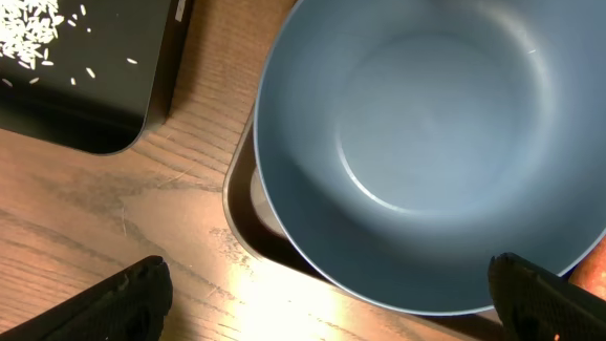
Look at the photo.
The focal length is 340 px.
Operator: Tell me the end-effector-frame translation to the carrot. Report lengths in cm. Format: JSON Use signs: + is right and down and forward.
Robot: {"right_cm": 17.5, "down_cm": 9.4, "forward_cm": 8.9}
